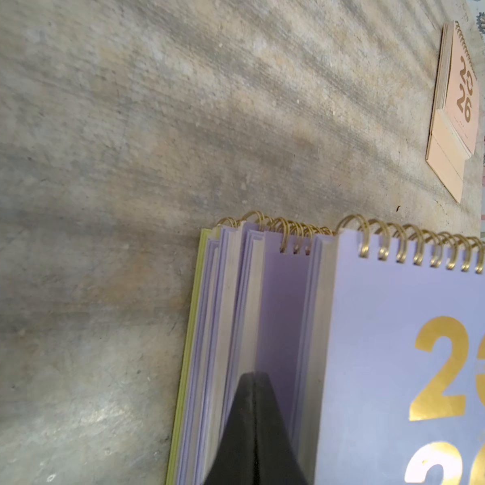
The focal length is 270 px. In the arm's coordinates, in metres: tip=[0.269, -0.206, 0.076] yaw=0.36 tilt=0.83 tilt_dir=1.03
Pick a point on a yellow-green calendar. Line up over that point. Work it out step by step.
Yellow-green calendar: at (194, 336)
Spot straight below the gripper: (205, 357)
Offset right in the picture ~ 0.006 m, ignoring height (the point only appears left of the landing spot because of the viewpoint)
Offset up in the picture ~ 0.003 m
Picture right, in the arm's axes = (cos(yaw), sin(yaw)) = (cos(0.36), sin(0.36)) = (0.936, 0.352)
Picture up, in the arm's axes = (-sin(yaw), cos(yaw)) = (-0.352, 0.936)
Move = offset right * picture right + offset up * picture up = 0.006 * (0.936, 0.352) + 0.003 * (-0.352, 0.936) = (0.005, 0.005) m
New position = tip + move = (0.269, -0.206) + (0.005, 0.005) = (0.274, -0.201) m
Distance to move = sqrt(0.005**2 + 0.005**2) = 0.007 m
Lined up already (within 0.02 m)? 0.007 < 0.02, so yes
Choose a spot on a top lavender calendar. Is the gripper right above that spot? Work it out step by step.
Top lavender calendar: at (458, 357)
Spot straight below the gripper: (205, 357)
Offset right in the picture ~ 0.085 m
Offset up in the picture ~ 0.000 m
Picture right, in the arm's axes = (cos(yaw), sin(yaw)) = (cos(0.36), sin(0.36)) = (0.936, 0.352)
Picture up, in the arm's axes = (-sin(yaw), cos(yaw)) = (-0.352, 0.936)
Move = offset right * picture right + offset up * picture up = 0.085 * (0.936, 0.352) + 0.000 * (-0.352, 0.936) = (0.080, 0.030) m
New position = tip + move = (0.269, -0.206) + (0.080, 0.030) = (0.349, -0.176) m
Distance to move = sqrt(0.080**2 + 0.030**2) = 0.085 m
Lined up (within 0.02 m)? 0.085 >= 0.02, so no
